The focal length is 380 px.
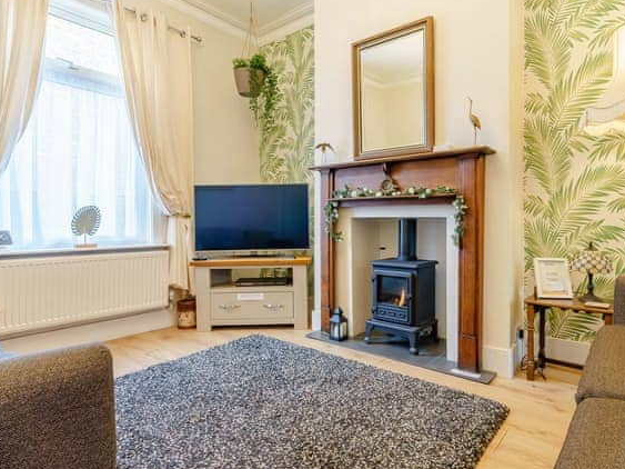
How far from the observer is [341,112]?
305 cm

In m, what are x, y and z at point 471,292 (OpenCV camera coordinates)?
(0.98, 0.36, 2.32)

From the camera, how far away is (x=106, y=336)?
3.15 m

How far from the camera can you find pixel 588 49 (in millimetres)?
2193

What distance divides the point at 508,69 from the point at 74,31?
3149mm

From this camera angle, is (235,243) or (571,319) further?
(235,243)

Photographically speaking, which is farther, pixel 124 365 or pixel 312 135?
pixel 312 135

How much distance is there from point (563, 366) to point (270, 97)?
11.2ft

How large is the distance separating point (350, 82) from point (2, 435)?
2.88 m

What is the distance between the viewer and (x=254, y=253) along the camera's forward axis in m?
3.63

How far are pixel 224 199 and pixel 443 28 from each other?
222 centimetres

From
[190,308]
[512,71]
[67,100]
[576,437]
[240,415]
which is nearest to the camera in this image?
[576,437]

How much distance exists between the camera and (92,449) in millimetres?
841

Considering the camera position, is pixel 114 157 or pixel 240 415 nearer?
pixel 240 415

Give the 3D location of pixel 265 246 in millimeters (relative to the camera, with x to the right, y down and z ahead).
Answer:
(-421, 103, 3522)

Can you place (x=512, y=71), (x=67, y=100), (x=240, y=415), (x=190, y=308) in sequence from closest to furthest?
(x=240, y=415) → (x=512, y=71) → (x=67, y=100) → (x=190, y=308)

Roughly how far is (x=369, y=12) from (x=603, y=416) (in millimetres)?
2885

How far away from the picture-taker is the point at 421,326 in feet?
8.86

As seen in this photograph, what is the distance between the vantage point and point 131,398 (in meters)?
2.06

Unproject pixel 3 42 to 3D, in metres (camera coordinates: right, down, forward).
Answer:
(-1.97, -1.23, 2.50)

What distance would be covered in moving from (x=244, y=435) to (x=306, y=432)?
0.27 metres

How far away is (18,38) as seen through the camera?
255 cm

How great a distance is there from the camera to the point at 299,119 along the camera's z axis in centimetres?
386
